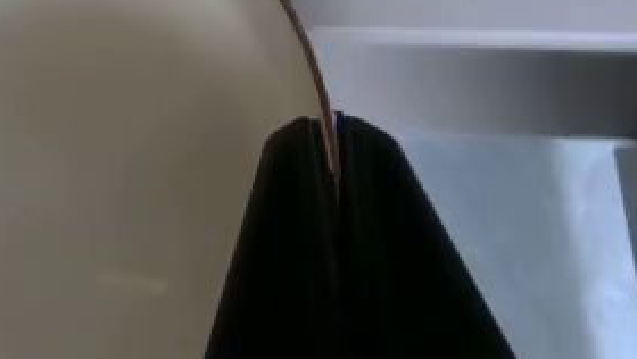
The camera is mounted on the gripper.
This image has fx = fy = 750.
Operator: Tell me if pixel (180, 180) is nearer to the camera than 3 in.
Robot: no
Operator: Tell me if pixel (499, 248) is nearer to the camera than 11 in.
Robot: no
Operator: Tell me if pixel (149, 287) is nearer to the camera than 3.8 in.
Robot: no
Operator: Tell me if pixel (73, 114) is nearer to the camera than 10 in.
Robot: yes
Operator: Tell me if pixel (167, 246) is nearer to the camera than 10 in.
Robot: yes
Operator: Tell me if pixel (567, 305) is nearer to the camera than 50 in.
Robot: yes
